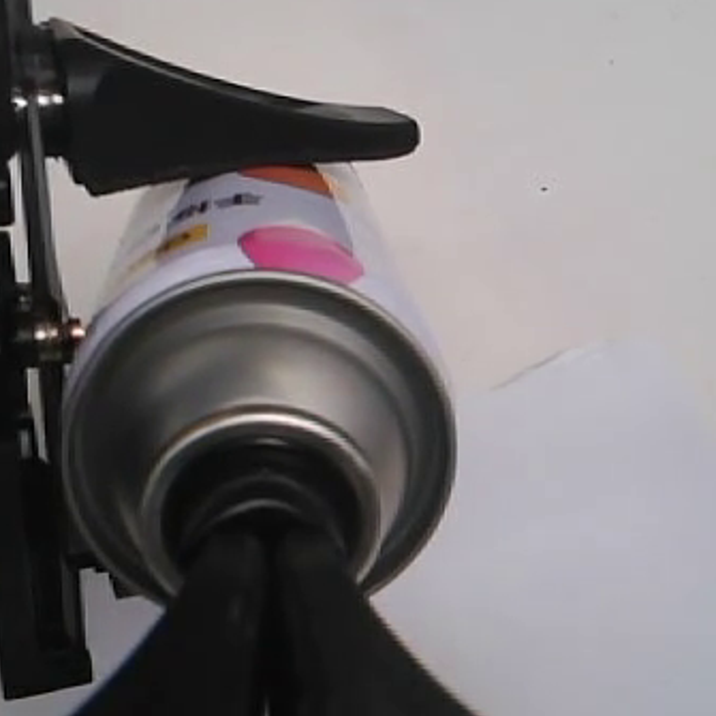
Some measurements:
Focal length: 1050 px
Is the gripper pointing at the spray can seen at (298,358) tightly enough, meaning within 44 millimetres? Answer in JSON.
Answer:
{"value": true}
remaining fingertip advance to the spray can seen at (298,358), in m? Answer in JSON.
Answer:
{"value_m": 0.038}
